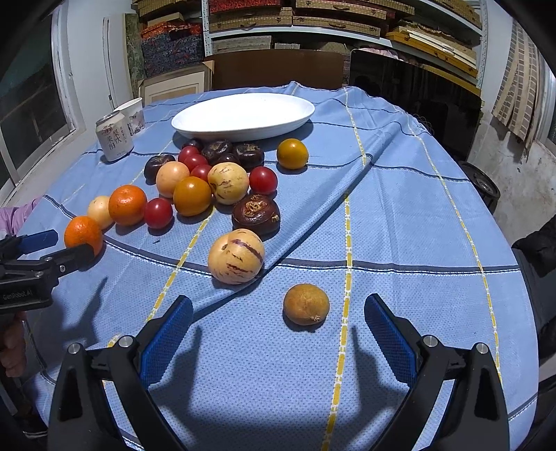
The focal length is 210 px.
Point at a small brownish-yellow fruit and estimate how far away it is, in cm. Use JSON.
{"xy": [305, 303], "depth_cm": 12.1}
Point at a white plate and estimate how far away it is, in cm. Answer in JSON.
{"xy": [252, 116], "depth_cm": 36.6}
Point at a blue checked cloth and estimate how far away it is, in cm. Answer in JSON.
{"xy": [414, 235], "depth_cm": 18.1}
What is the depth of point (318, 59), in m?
0.938
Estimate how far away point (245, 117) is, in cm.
36.6
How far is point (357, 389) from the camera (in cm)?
10.2
